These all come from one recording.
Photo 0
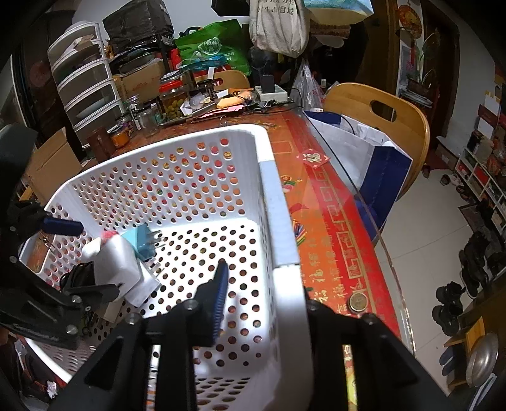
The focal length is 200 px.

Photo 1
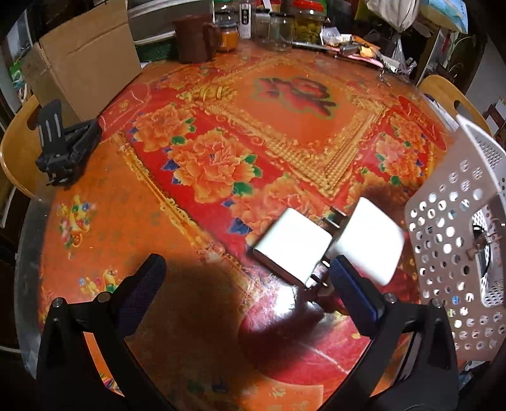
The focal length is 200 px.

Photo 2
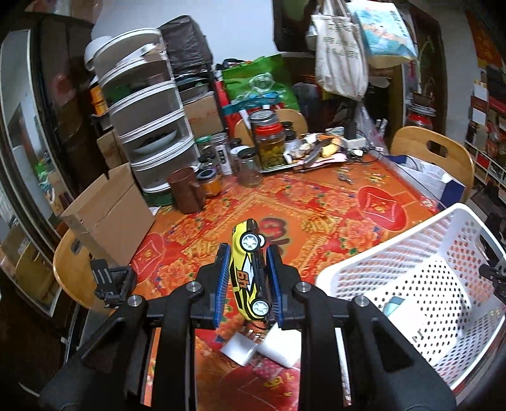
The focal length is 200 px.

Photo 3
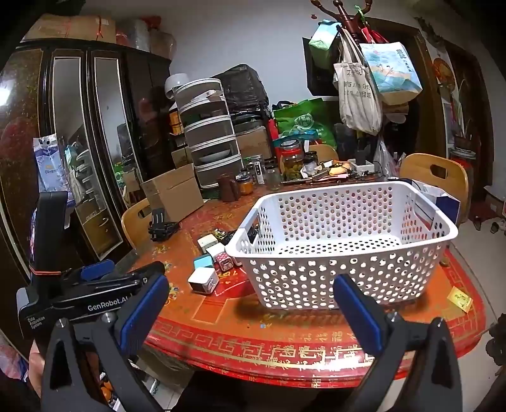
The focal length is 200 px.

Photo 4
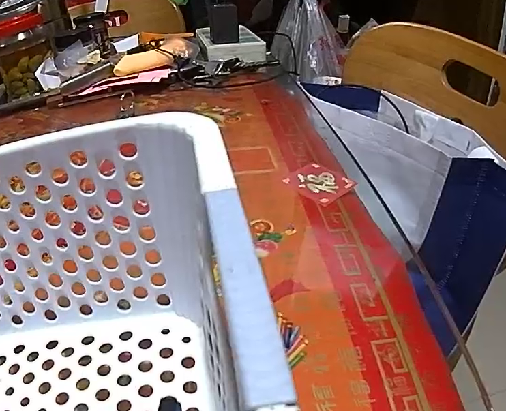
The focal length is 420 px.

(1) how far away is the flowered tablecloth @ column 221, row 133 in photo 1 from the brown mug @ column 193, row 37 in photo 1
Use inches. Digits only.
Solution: 10.6
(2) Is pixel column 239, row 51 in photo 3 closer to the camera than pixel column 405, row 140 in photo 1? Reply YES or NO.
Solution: NO.
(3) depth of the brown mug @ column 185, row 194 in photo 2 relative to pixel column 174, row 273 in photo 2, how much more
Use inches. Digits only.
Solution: 5.3
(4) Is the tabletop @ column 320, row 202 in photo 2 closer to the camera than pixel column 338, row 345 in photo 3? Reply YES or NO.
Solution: NO.
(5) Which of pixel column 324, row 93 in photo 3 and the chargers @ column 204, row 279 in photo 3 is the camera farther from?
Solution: pixel column 324, row 93 in photo 3
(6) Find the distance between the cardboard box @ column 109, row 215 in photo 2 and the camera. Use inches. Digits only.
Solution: 15.3
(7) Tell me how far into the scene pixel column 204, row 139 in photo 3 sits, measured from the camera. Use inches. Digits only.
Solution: 32.9
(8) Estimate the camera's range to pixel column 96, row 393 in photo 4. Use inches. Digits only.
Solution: 7.4
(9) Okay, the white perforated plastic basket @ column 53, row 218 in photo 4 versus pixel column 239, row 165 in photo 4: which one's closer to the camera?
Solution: white perforated plastic basket @ column 53, row 218 in photo 4
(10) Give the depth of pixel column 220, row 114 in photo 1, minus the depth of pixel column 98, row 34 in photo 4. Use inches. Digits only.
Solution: -17.4
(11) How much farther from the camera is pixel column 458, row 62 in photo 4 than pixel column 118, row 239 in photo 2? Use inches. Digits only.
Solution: 5.6
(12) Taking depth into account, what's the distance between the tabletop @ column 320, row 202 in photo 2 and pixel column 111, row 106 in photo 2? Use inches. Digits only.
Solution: 26.6
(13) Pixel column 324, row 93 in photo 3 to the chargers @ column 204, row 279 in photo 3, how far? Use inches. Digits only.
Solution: 46.0
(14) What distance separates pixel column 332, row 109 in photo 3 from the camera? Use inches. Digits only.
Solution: 47.3
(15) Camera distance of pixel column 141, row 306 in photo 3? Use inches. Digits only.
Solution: 3.0
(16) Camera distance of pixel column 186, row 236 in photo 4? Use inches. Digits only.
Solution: 7.8
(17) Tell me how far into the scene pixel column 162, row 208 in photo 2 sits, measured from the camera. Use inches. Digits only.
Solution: 24.4
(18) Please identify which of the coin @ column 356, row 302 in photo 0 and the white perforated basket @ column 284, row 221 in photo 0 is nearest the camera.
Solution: white perforated basket
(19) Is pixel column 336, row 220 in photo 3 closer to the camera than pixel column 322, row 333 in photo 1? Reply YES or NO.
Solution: NO.
